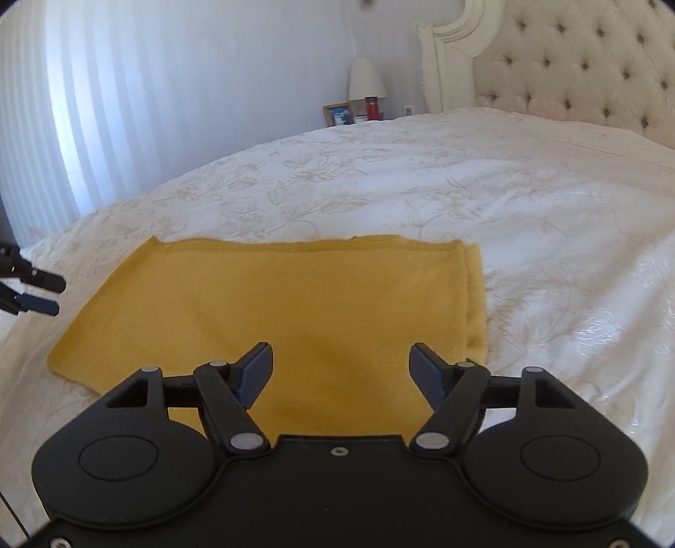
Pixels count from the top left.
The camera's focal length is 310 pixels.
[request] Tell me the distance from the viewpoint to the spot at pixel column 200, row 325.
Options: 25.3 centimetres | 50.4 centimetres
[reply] 25.3 centimetres
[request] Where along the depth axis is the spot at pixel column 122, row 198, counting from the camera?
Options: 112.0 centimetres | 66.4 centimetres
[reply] 112.0 centimetres
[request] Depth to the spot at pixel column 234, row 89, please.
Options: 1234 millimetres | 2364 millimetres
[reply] 1234 millimetres
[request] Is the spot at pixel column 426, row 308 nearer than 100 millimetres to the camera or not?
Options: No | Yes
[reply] No
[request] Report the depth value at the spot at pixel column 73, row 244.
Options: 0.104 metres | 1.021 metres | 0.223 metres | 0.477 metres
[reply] 0.477 metres
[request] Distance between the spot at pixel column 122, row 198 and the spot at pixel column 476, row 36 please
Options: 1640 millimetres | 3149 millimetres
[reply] 1640 millimetres
